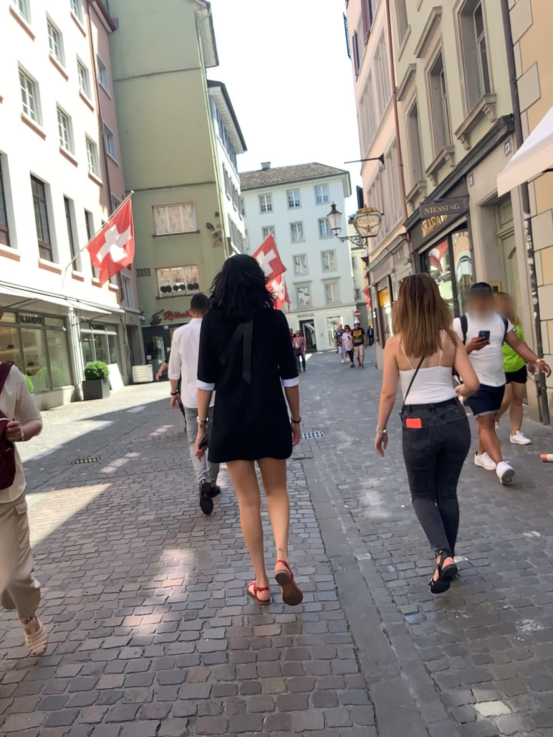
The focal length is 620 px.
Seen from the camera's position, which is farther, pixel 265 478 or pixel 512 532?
pixel 512 532

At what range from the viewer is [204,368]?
3.01m

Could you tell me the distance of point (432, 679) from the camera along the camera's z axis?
7.56 ft

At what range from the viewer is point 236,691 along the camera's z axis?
231 cm

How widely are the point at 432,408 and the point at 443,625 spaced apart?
980 mm

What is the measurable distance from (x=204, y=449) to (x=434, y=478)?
1.16m

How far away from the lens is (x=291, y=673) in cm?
241

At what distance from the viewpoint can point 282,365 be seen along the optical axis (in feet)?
9.90

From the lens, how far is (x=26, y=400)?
8.55 ft

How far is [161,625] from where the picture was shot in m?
2.89

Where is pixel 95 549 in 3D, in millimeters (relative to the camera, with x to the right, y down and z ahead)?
(-1189, 1196, 4035)

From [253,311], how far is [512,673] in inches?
71.7

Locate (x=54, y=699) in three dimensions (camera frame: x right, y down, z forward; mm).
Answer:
(-840, 1256, 2334)

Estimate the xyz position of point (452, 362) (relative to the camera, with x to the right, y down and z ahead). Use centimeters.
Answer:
(86, -2, 305)

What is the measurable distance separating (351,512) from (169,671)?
2199 millimetres

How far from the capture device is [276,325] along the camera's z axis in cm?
299

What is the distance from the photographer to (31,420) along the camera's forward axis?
2.56 m

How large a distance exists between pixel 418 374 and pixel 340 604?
118 centimetres

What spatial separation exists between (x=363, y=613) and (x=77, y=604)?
1459mm
